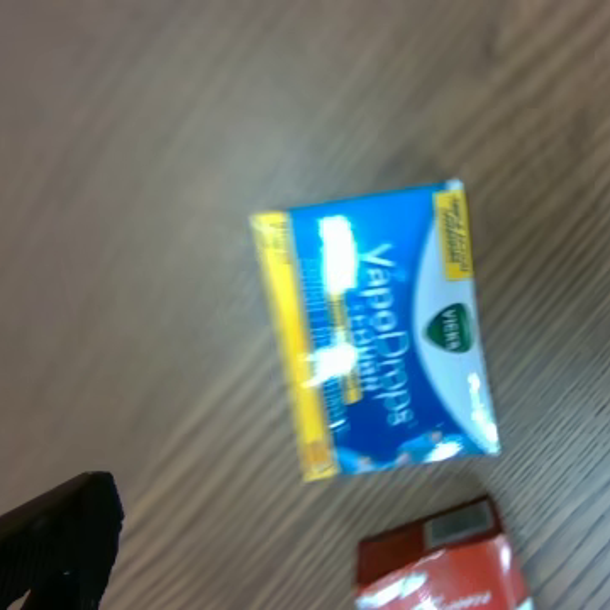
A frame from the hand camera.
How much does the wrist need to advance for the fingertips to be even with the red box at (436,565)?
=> 0.096 m along the approach axis.
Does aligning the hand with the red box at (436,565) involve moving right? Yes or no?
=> Yes
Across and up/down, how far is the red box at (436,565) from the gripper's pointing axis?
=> You'd move 0.027 m to the right and 0.129 m down.
